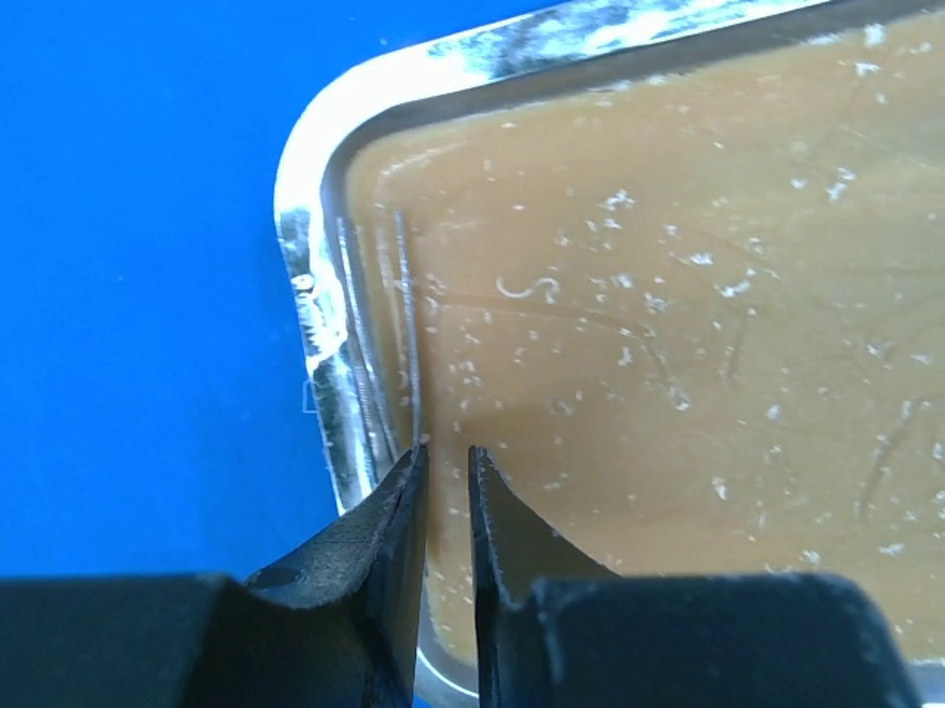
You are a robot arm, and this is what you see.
Is my end effector aligned on the tray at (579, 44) inside 4cm? Yes or no? Answer: No
What's the remaining forward stroke to the tray? Tell me briefly. Answer: 6cm.
